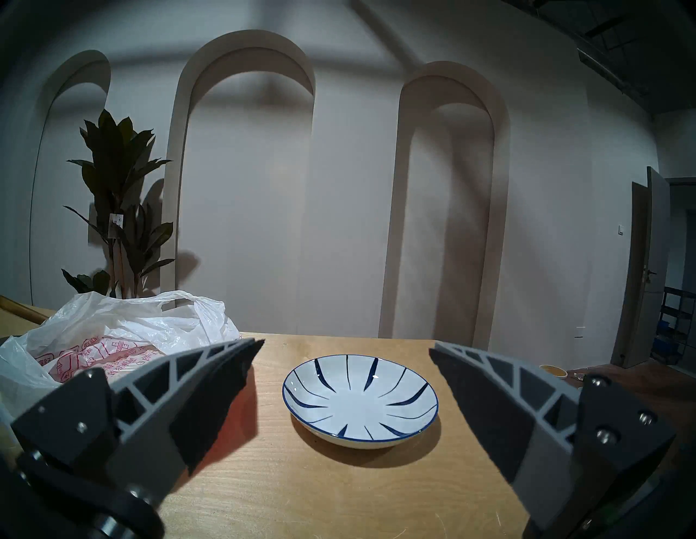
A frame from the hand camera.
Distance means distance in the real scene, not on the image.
The spot at column 505, row 126 and the spot at column 450, row 328 are 5.0 feet apart.
The spot at column 537, row 318 and the spot at column 196, row 505 are 7.5 feet apart.
The spot at column 380, row 114 and the spot at column 232, row 410 are 5.5 feet apart.
In the depth comparison of the spot at column 450, row 328 and the spot at column 232, row 410, the closer one is the spot at column 232, row 410.
The spot at column 380, row 114 is at a depth of 5.0 feet.
Along the camera's viewing axis, the spot at column 537, row 318 is 6.0 feet out.
Seen from the camera, the spot at column 209, row 100 lies at a depth of 5.0 feet.
